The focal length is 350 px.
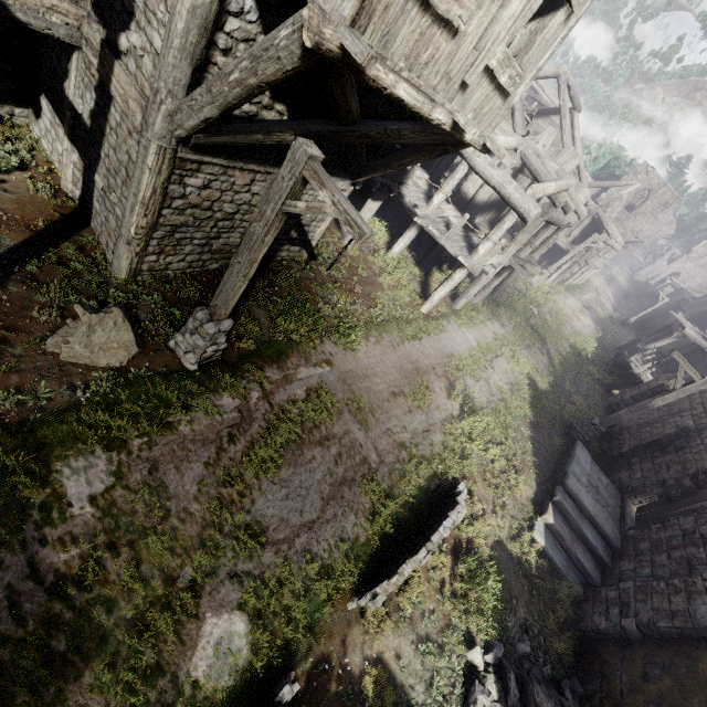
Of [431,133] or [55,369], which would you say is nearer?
[55,369]

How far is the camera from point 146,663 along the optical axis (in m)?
4.57

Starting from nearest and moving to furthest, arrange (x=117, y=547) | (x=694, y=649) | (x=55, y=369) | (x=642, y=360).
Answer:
1. (x=117, y=547)
2. (x=55, y=369)
3. (x=694, y=649)
4. (x=642, y=360)

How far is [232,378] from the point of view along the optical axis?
7.11 metres

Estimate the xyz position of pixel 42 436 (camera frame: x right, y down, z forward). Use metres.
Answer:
(-4.67, 1.25, 5.31)

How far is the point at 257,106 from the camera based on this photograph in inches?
243

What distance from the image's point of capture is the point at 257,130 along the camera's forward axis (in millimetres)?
5777

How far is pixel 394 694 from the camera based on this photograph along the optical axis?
6008mm

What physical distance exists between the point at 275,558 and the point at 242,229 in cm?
699

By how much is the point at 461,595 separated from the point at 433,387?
5287 millimetres

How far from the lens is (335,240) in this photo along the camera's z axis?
12.5 meters

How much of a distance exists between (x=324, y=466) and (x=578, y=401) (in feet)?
48.9

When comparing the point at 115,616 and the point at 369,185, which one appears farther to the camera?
the point at 369,185

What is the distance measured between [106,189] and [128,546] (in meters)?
6.44

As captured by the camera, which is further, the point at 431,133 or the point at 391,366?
the point at 391,366

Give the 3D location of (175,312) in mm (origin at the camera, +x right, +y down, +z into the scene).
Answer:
(-3848, -894, 7625)

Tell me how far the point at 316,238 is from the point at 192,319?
5.10 metres

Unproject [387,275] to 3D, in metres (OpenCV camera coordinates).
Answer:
(1.20, -2.78, 12.61)

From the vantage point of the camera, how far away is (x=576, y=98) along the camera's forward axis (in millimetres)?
20969

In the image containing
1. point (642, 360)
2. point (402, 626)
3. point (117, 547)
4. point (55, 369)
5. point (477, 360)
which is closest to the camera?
point (117, 547)

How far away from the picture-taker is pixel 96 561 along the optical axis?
4.85 m

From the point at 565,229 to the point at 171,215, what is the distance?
1617 centimetres

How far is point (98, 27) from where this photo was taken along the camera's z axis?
5.75 meters
